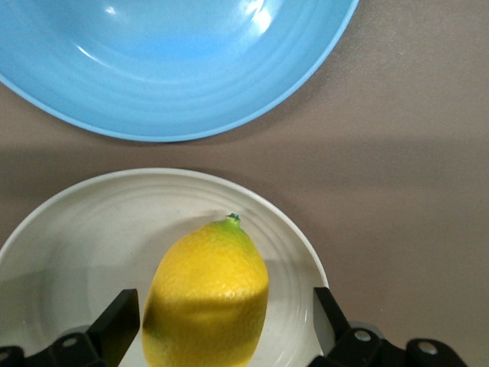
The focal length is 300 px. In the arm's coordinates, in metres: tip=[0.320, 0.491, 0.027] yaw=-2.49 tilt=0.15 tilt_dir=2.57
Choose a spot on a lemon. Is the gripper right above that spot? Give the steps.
Lemon: pixel (208, 303)
Going straight down, the gripper lands at: (226, 292)
Offset right in the picture ≈ -0.007 m
Offset up in the picture ≈ 0.017 m (measured parallel to the ground, though from here the point appears below the landing spot)
Picture right, in the arm's axes = (cos(yaw), sin(yaw)) = (cos(-2.49), sin(-2.49)) = (-0.795, -0.606)
Picture up, in the arm's axes = (-sin(yaw), cos(yaw)) = (0.606, -0.795)
Move = offset right × picture right + offset up × picture up = -0.007 × (-0.795, -0.606) + 0.017 × (0.606, -0.795) = (0.016, -0.009) m
New position = tip + move = (0.320, 0.491) + (0.016, -0.009) = (0.336, 0.482) m
Length of the move = √(0.016² + (-0.009)²) = 0.018 m
Lined up (within 0.02 m)? 0.018 < 0.02, so yes
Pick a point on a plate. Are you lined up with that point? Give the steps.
Plate: pixel (91, 222)
Going straight down, the gripper lands at: (226, 292)
Offset right in the picture ≈ -0.075 m
Offset up in the picture ≈ 0.038 m
Picture right, in the arm's axes = (cos(yaw), sin(yaw)) = (cos(-2.49), sin(-2.49)) = (-0.795, -0.606)
Picture up, in the arm's axes = (-sin(yaw), cos(yaw)) = (0.606, -0.795)
Move = offset right × picture right + offset up × picture up = -0.075 × (-0.795, -0.606) + 0.038 × (0.606, -0.795) = (0.083, 0.015) m
New position = tip + move = (0.320, 0.491) + (0.083, 0.015) = (0.403, 0.506) m
Length of the move = √(0.083² + 0.015²) = 0.084 m
Lined up (within 0.02 m)? 0.084 ≥ 0.02, so no
